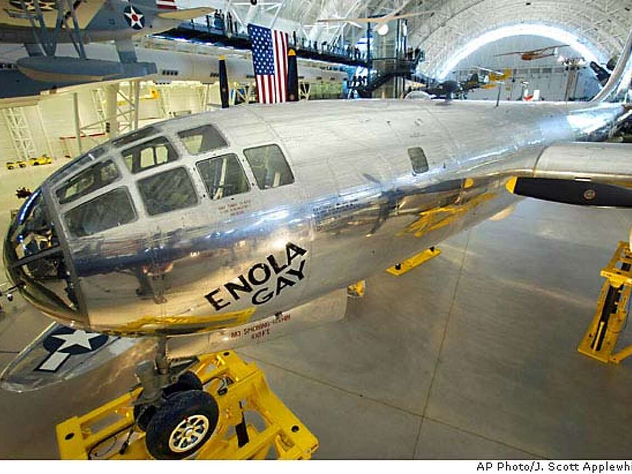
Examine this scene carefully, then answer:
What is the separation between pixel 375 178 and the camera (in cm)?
512

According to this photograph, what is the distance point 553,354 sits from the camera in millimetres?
7812

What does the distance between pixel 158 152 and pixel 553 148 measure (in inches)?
344

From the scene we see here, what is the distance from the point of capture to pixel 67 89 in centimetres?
1362

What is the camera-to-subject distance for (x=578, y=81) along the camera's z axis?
6790 centimetres

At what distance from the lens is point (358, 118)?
18.8 feet

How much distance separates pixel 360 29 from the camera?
5724 centimetres

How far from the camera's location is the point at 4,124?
28231 millimetres

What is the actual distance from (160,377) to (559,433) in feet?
20.4

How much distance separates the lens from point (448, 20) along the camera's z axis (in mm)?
62436

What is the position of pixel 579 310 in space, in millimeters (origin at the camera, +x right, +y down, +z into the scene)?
(6598, 1839, 9340)

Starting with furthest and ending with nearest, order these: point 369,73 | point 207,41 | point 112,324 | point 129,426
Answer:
point 369,73, point 207,41, point 129,426, point 112,324

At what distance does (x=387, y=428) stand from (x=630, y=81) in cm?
2259

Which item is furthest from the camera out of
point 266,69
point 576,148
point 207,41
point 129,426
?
point 207,41

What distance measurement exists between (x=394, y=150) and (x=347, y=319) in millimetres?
4893

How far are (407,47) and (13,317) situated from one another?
204 feet

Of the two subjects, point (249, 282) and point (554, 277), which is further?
point (554, 277)

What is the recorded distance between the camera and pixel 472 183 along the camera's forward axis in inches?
262

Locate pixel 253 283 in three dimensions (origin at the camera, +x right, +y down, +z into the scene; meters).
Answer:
(-0.73, 0.55, 4.41)

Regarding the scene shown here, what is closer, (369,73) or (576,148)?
(576,148)

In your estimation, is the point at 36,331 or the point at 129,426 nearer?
the point at 129,426

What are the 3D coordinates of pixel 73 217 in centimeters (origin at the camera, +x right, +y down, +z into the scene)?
(-247, -20, 386)

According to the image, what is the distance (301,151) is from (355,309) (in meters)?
5.76
